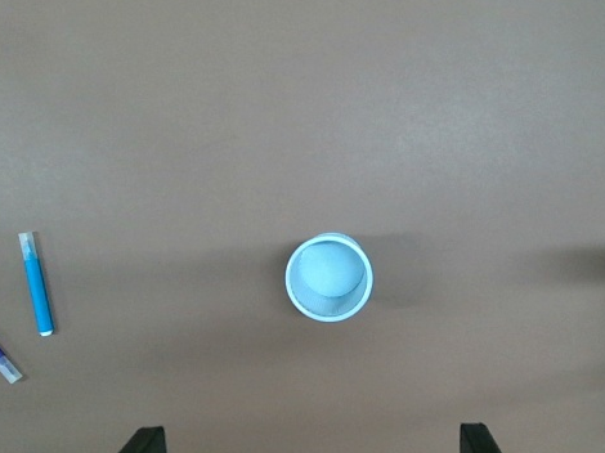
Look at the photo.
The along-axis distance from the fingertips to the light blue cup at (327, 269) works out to 441 millimetres.
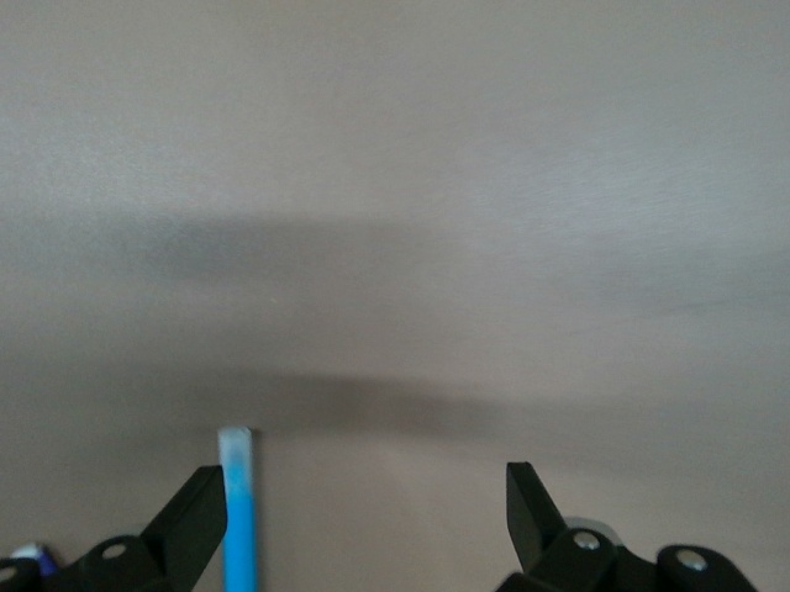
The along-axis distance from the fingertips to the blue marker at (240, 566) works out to 74 millimetres.
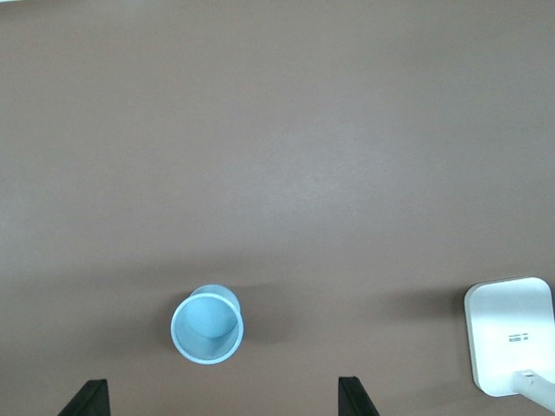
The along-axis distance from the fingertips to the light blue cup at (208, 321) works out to 400 millimetres.
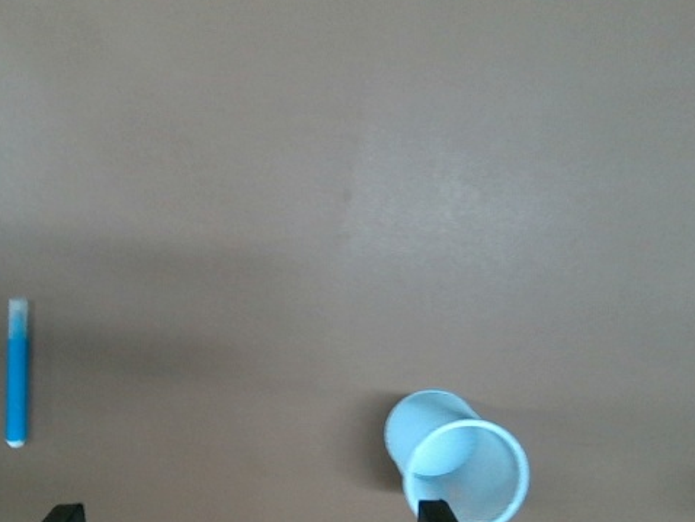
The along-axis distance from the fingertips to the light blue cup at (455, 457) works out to 324 millimetres.
